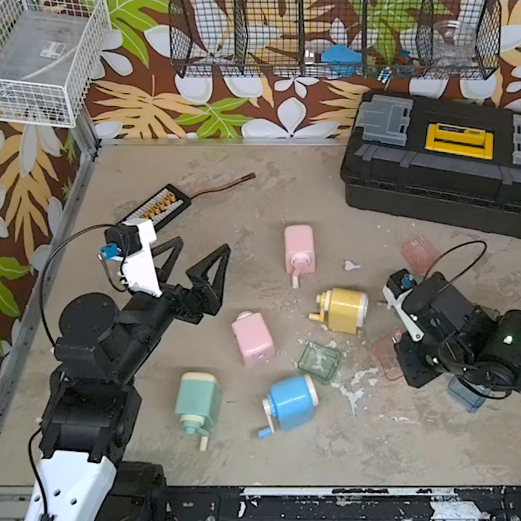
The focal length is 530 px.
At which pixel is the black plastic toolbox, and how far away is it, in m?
(483, 166), 0.951 m
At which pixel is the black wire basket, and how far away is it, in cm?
(348, 20), 100.2 cm
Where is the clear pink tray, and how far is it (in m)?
(420, 252), 1.041 m
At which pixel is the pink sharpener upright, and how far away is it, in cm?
(298, 238), 97.2 cm
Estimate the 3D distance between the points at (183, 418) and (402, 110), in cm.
66.0
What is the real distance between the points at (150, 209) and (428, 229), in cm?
56.7
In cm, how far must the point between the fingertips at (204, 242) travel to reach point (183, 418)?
28.0
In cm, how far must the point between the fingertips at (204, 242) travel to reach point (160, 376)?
31.8
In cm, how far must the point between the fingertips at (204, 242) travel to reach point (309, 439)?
36.5
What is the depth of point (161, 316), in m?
0.63
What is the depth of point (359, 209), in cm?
110.0
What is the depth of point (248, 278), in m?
1.01
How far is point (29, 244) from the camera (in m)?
1.03
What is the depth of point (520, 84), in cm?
115.4
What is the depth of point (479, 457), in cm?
81.9
